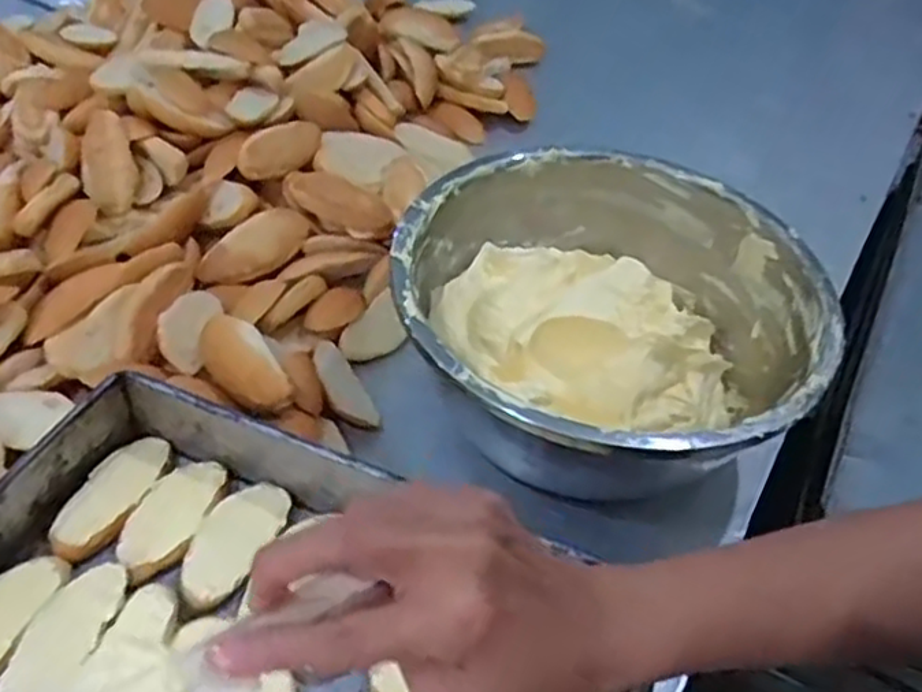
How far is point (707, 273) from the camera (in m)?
0.52
